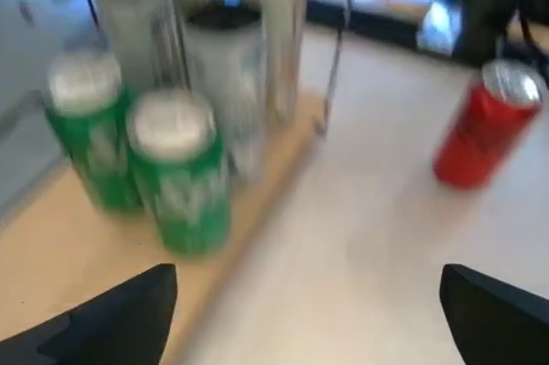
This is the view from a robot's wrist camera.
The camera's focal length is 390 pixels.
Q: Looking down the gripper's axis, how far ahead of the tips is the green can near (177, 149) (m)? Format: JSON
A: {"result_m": 0.136}
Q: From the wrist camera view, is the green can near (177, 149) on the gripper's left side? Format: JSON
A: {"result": true}
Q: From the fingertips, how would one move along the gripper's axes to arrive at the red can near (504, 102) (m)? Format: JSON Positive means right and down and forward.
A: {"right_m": 0.201, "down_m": -0.032, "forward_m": 0.257}
